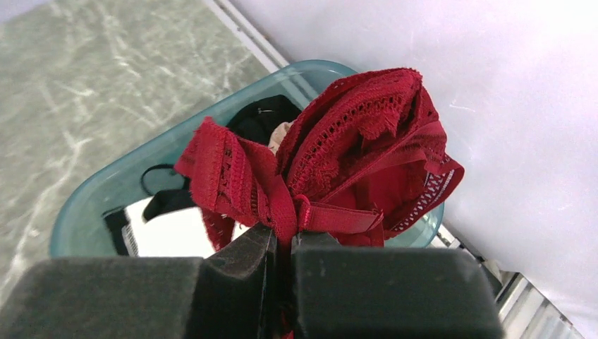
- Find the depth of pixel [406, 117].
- 125 mm.
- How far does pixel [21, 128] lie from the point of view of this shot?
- Pixel [21, 128] sits about 358 mm away.
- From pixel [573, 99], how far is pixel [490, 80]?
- Straight line: 58 mm.
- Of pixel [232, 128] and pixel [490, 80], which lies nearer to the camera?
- Pretty sure it's pixel [490, 80].
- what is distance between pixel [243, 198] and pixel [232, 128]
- About 246 mm, straight-line.
